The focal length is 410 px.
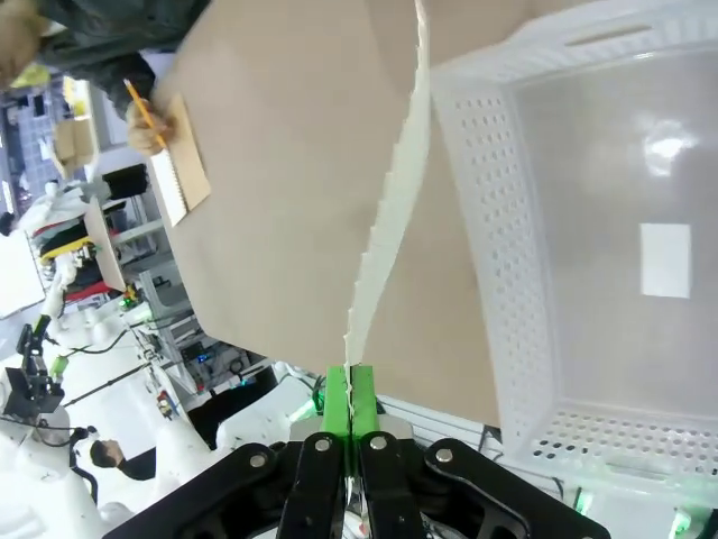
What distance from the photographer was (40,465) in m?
0.510

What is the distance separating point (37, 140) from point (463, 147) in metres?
7.377

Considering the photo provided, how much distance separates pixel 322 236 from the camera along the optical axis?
47.7 centimetres

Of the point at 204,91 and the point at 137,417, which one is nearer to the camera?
the point at 204,91

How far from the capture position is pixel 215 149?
1.970 ft

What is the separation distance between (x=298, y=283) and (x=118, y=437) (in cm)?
255.1

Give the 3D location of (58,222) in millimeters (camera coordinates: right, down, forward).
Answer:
(-3015, -554, 3297)

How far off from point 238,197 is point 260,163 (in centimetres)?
10.2

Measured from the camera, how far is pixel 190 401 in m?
2.658

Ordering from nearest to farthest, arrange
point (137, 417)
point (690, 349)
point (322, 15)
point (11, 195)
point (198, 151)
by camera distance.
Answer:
1. point (690, 349)
2. point (322, 15)
3. point (198, 151)
4. point (137, 417)
5. point (11, 195)

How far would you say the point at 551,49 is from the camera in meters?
0.179

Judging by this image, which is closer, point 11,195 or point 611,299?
point 611,299

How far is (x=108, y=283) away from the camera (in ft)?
8.811

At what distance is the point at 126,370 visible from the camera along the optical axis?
2429 millimetres

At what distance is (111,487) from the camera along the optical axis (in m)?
2.289

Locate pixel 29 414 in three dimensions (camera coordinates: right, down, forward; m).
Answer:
(-0.541, 0.225, 0.484)

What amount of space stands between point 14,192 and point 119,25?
21.846ft

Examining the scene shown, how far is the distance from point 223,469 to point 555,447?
270 mm

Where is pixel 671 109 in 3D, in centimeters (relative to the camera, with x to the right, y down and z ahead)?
(18.8, -10.1, 17.8)

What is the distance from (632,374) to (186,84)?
2.409 feet

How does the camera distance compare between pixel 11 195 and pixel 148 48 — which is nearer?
pixel 148 48

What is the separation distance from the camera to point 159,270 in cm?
241.9

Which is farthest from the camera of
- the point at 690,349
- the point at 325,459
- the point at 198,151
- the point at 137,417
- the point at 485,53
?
the point at 137,417
